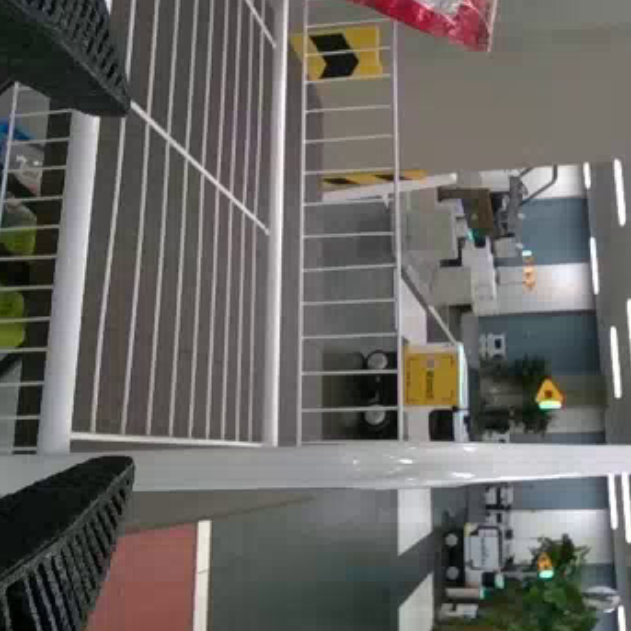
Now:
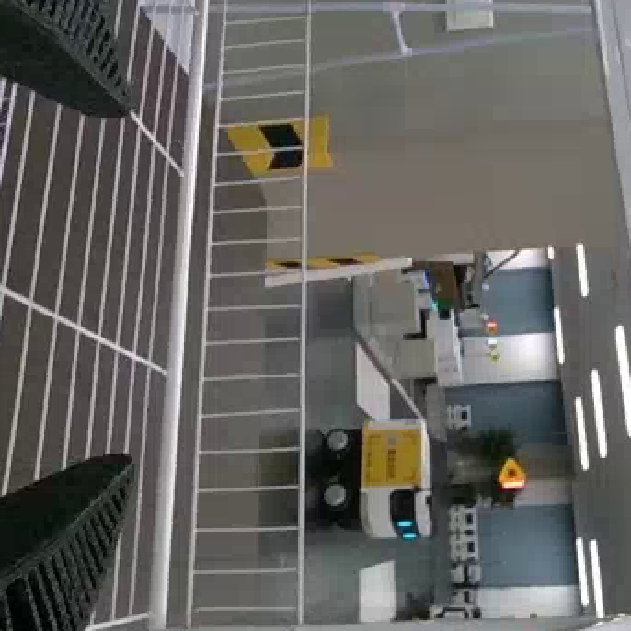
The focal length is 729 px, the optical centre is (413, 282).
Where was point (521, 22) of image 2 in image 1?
out of view
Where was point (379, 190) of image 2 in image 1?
[429, 103]
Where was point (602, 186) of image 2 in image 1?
out of view
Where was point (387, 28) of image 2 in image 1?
out of view
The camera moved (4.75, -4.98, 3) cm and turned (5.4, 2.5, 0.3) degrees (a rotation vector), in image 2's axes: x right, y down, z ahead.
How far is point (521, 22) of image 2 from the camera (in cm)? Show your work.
Match in image 1: out of view, so can't triangulate
Estimated depth ≈ 183.9 cm
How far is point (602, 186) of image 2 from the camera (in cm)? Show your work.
Match in image 1: out of view, so can't triangulate
Estimated depth ≈ 203.5 cm
